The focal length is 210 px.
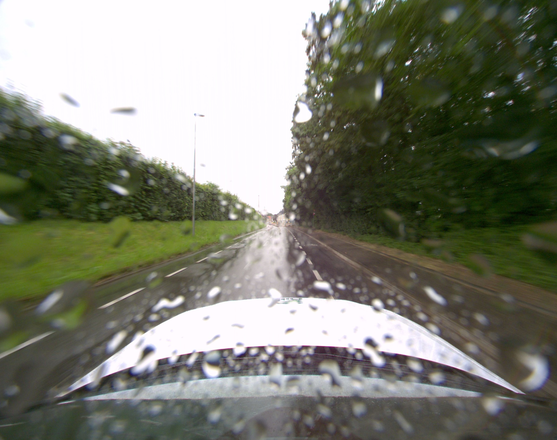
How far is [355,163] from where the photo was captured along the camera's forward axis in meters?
8.50

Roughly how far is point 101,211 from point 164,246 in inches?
130

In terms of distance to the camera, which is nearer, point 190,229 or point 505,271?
point 505,271

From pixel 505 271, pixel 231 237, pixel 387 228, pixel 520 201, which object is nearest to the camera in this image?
pixel 505 271

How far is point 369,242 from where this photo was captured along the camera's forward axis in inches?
439

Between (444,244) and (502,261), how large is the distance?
1.83m

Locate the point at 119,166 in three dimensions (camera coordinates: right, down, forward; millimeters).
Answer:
(-7823, -2466, 9985)

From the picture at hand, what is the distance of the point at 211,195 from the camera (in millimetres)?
22792

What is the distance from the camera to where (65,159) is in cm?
744

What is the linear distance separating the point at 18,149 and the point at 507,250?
43.7 ft

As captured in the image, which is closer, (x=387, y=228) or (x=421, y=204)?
(x=421, y=204)

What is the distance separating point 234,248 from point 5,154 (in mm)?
8450

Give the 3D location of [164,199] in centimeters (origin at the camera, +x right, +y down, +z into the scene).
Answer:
(-794, -126, 1401)

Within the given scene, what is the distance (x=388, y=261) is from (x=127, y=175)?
12388 millimetres

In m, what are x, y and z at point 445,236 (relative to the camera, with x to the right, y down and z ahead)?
(4.70, 0.51, 6.00)

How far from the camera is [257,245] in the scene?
1268cm

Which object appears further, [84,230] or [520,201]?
[84,230]

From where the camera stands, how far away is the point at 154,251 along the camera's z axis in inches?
315

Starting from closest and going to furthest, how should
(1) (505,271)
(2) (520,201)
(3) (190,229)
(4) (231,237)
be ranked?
(1) (505,271) < (2) (520,201) < (3) (190,229) < (4) (231,237)

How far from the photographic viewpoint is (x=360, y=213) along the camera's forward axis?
42.6 ft

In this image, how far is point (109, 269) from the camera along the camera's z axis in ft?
18.5

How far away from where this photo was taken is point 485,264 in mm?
4913

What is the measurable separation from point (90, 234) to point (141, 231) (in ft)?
8.70
